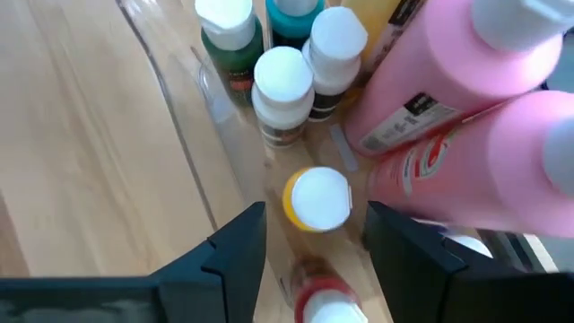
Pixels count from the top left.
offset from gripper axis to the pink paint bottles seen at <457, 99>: Right by 2.0 inches, up by 1.6 inches.
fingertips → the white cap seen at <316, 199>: 0.6 inches.
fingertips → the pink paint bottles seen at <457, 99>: 2.6 inches.
